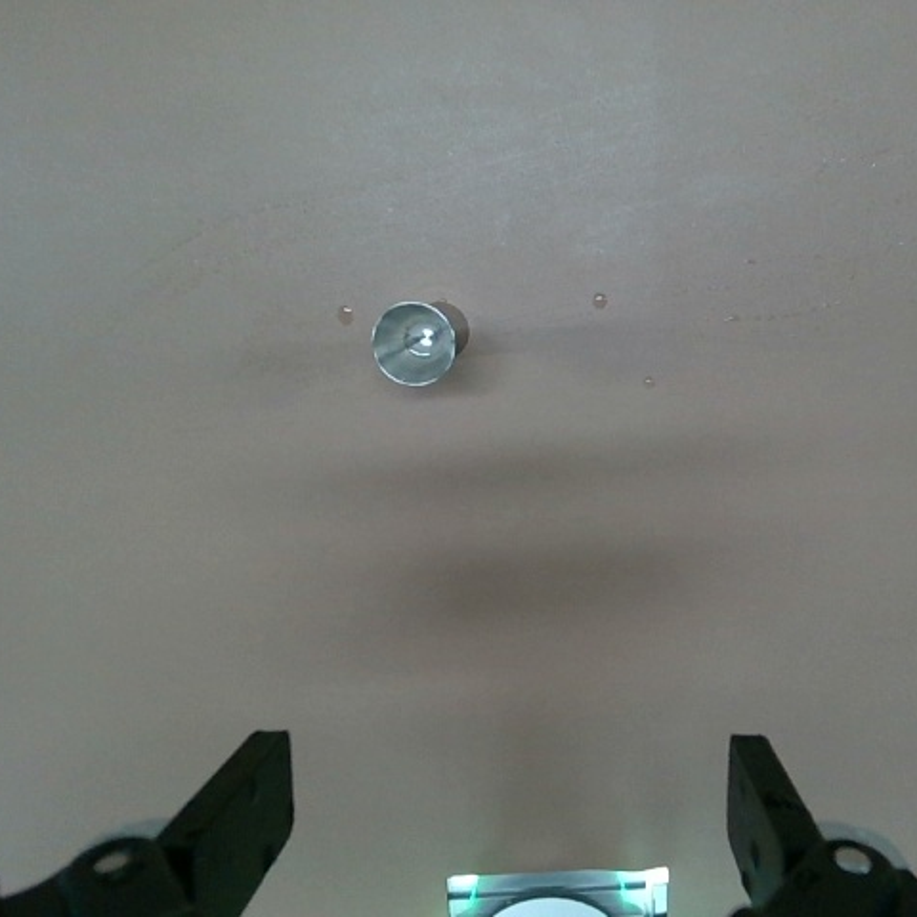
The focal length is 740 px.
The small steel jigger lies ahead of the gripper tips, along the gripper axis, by 11 in.
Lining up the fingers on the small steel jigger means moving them 3 in left and 4 in up.
